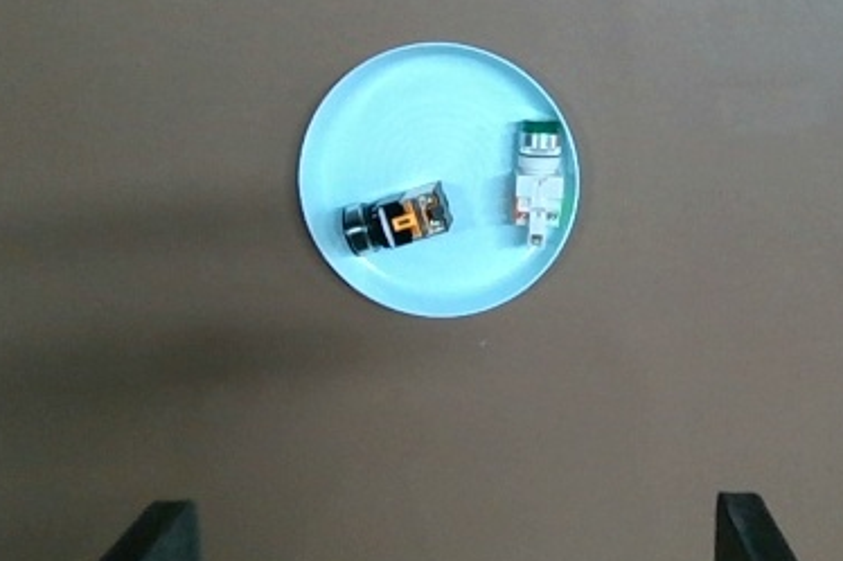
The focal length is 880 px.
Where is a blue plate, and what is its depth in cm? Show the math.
Position in the image: (429, 113)
Edges: (438, 43), (438, 316)
Size in the image = 316 - 43 = 273 px
True size ~ 18.4 cm
Depth = focal length * true size / size in the image = 880 * 18.4 / 273 = 59.3 cm
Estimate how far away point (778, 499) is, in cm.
64.0
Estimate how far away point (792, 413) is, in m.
0.627
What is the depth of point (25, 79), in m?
0.577
